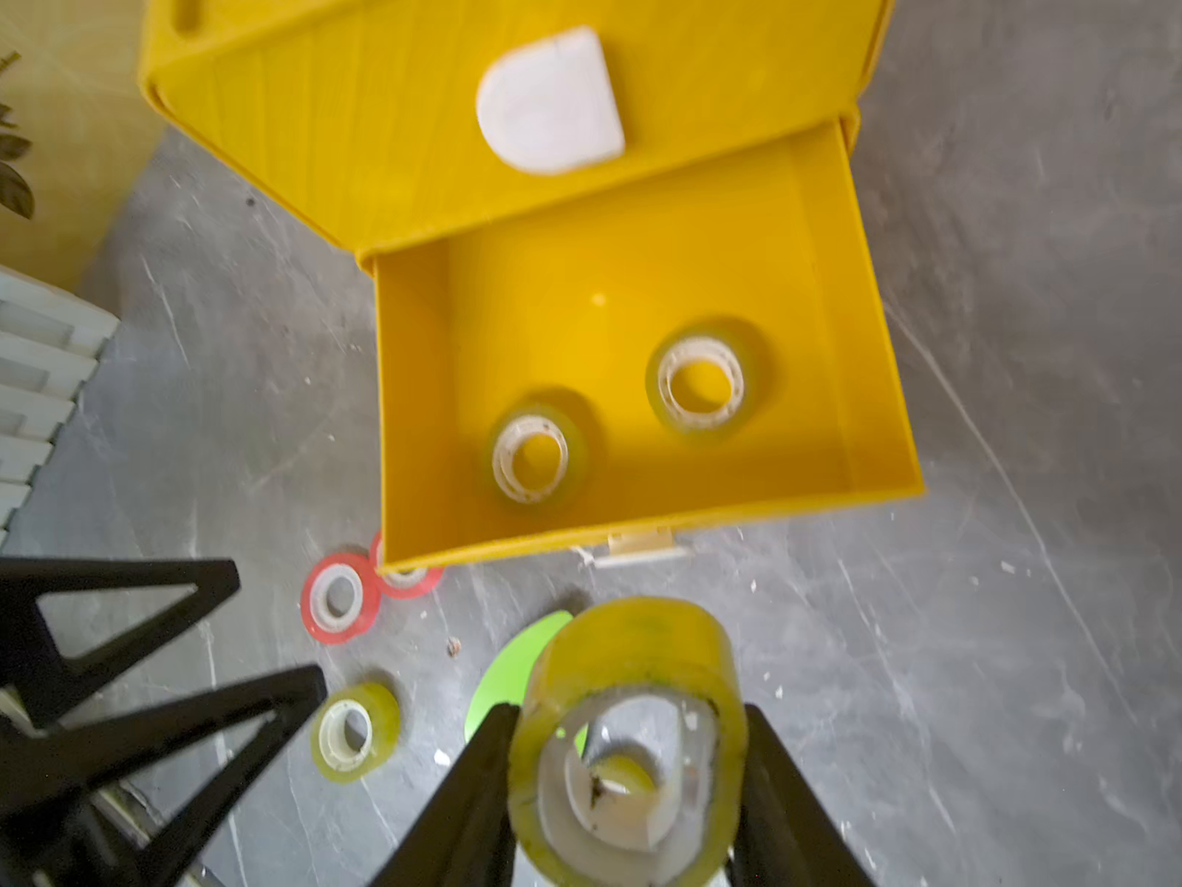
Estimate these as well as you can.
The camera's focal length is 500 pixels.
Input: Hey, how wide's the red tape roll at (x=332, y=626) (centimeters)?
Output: 5.3 centimeters, roughly.
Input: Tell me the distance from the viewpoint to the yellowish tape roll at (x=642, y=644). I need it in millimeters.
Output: Approximately 80 millimeters.
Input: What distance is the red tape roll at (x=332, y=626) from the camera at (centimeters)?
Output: 31.7 centimeters from the camera.
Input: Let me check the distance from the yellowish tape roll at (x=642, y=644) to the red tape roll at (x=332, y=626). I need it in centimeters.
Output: Roughly 31.0 centimeters.
